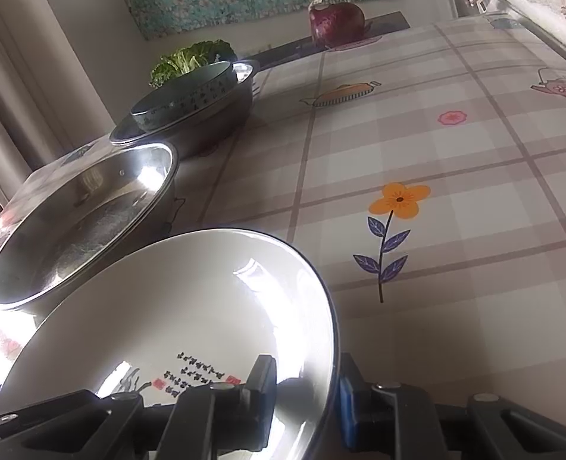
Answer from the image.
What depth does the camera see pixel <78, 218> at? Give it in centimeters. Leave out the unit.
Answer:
38.7
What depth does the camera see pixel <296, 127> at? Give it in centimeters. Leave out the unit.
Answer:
37.8
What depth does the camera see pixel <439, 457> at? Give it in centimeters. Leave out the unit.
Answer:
6.2
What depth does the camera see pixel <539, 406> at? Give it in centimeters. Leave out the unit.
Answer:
12.4
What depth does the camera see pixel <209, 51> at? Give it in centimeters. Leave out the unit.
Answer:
73.5
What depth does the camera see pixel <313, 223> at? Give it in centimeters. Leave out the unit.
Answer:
25.8
